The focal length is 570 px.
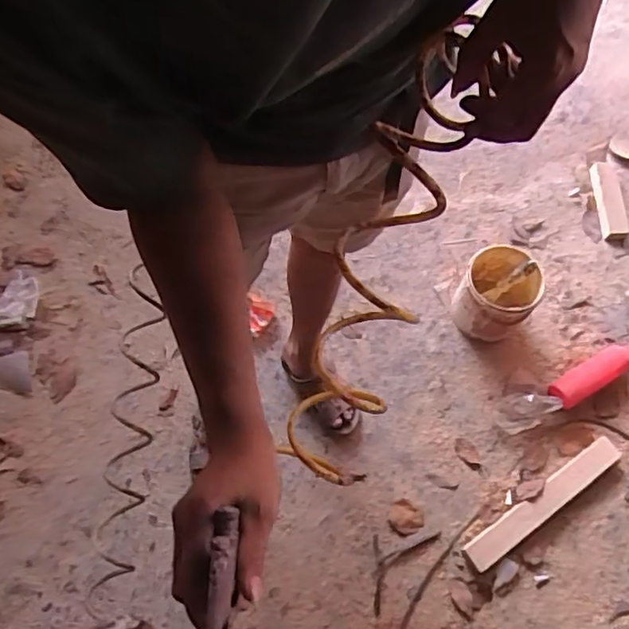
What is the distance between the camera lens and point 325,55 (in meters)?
0.342

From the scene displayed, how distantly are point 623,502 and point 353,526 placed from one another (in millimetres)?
650

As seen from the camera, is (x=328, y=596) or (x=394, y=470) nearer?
(x=328, y=596)

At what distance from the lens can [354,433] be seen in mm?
1394

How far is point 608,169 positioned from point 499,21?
1.587 metres

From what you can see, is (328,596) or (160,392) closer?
(328,596)

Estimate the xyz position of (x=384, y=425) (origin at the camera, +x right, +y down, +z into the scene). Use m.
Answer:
(0.170, 0.270, 1.396)

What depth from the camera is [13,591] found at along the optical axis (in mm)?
1207

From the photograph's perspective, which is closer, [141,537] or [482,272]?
[141,537]

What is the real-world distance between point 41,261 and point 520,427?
1.300 m

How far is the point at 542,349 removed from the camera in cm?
149.9

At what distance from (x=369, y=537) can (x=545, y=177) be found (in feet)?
3.875

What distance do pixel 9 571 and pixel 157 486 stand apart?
0.344 meters

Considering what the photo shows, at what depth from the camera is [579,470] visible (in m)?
1.377

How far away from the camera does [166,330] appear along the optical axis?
1447 millimetres

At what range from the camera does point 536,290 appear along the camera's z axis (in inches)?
54.66

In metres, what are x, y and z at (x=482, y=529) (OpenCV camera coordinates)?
(0.385, 0.495, 1.317)

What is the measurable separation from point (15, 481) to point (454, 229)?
130.4 centimetres

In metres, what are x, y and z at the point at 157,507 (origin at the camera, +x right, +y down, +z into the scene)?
(-0.349, 0.428, 1.272)

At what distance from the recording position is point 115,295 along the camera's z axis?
58.17 inches

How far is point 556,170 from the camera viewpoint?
5.796 ft
